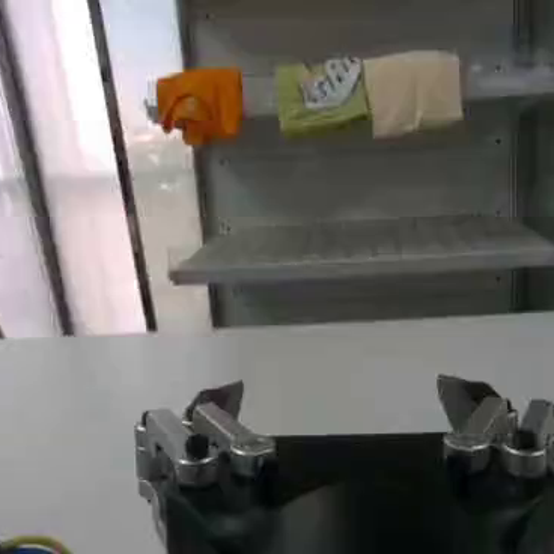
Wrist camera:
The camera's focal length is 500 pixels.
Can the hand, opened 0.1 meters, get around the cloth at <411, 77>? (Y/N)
N.

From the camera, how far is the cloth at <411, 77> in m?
1.009 meters.

